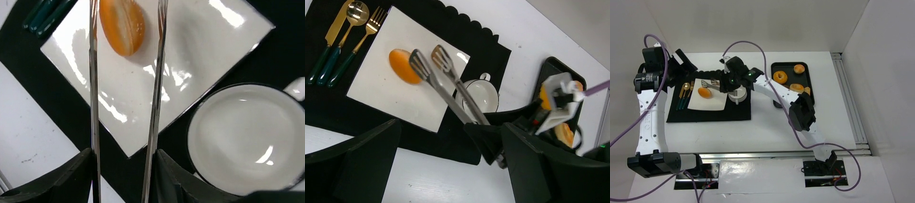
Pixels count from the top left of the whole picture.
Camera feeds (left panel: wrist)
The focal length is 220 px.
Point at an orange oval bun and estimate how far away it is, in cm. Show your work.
Pixel: (122, 22)
Opposite edges: (101, 24), (144, 24)
Size in pixels = 144 - 101 = 43 px
True size ~ 5.0 cm
Depth = focal length * true size / size in pixels = 220 * 5.0 / 43 = 25.6 cm
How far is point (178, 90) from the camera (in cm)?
25.7
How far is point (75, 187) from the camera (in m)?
0.104
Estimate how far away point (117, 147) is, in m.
0.298
